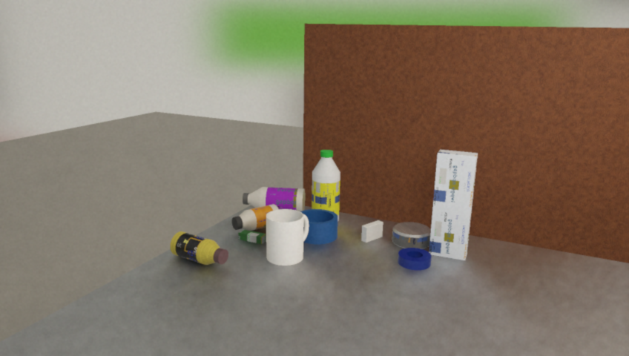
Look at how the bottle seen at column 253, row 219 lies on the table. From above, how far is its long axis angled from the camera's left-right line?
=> 36°
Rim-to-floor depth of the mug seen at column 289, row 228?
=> 9 cm
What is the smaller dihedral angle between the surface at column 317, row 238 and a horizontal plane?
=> 90°
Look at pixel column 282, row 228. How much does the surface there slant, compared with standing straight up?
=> 0°
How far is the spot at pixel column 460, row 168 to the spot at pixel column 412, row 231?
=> 18 cm
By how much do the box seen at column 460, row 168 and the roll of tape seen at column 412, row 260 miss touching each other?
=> 2 cm
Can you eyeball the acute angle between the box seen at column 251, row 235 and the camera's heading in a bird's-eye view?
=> 66°
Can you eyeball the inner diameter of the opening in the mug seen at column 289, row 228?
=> 7 cm
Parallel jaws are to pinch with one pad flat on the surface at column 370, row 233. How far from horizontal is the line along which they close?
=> 0°
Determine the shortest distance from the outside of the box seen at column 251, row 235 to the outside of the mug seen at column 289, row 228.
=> 5 cm
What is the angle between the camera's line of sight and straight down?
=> 74°
